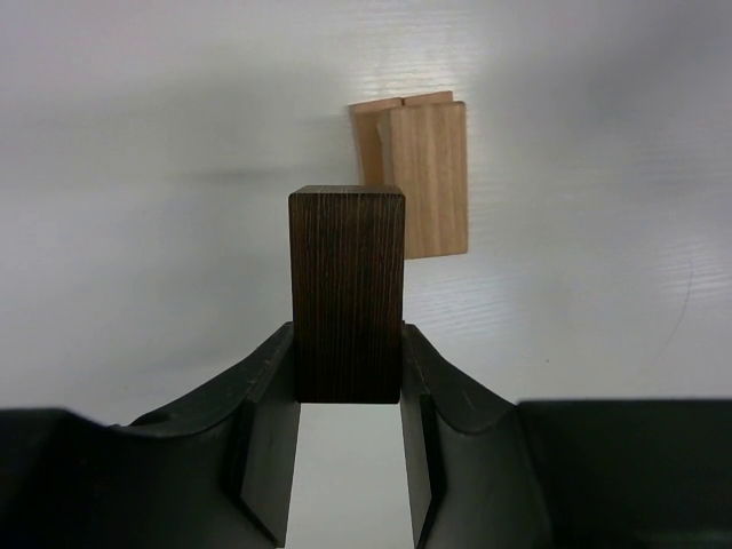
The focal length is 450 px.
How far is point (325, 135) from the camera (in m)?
0.23
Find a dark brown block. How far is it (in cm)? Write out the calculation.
Location: (347, 229)
Opposite edges: (293, 295), (402, 295)
Size in the image = 402 - 293 = 109 px
True size ≈ 2.9 cm
Depth = focal length * true size / size in the image = 450 * 2.9 / 109 = 12.0 cm
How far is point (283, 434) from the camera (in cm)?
10.8
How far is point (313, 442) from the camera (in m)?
0.29
